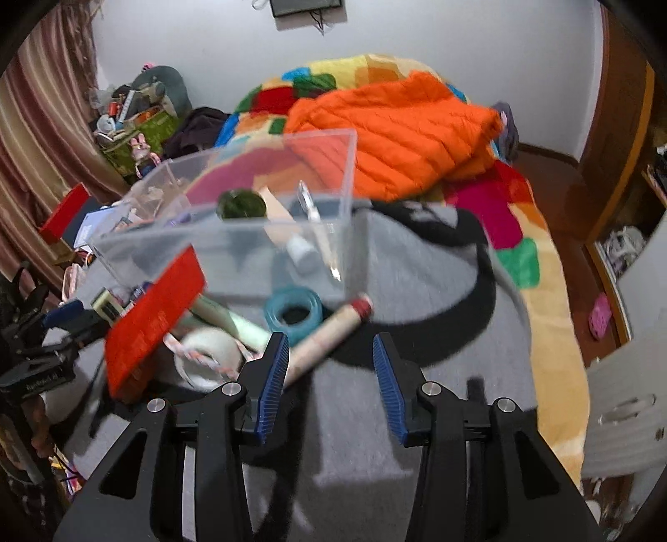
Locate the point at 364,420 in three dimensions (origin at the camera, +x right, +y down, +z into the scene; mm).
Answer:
(21, 83, 132)

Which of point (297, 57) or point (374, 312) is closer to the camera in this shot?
point (374, 312)

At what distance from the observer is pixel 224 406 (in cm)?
6.6

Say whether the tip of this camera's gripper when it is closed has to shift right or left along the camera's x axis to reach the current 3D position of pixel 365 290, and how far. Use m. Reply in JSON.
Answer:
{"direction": "right", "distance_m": 0.028}

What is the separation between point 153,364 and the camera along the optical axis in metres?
0.16

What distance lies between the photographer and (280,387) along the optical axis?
0.09 m

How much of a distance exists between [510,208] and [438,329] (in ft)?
1.34

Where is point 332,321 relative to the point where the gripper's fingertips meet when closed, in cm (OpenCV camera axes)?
(0.2, -0.8, 3.5)

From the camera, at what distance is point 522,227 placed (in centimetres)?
36.4

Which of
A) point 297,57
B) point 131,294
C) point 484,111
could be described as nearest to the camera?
point 131,294

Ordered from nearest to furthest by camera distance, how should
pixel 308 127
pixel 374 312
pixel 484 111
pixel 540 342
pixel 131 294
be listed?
pixel 374 312, pixel 131 294, pixel 540 342, pixel 484 111, pixel 308 127

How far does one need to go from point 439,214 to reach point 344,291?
14.1 centimetres

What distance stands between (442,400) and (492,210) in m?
0.45

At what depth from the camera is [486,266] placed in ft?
0.60

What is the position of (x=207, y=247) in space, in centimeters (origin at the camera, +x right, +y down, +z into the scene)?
(-8.2, -2.0, 16.2)

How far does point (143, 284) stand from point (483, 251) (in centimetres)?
30.9

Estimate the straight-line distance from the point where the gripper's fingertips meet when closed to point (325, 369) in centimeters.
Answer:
3.5

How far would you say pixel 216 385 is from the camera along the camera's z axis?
13.6 cm

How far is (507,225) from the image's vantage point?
1.234 feet

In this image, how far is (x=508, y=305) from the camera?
16.6 cm

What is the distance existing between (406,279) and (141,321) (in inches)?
7.80

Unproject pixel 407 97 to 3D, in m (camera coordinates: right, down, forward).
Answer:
(0.180, -0.404, 0.457)

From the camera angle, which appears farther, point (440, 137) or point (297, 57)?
point (297, 57)

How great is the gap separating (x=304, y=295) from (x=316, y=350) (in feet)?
0.14

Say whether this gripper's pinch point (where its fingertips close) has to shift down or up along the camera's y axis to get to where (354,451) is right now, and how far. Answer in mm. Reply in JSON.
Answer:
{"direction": "down", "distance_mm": 62}

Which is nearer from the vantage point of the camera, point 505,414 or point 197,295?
point 505,414

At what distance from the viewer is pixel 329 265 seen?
0.538ft
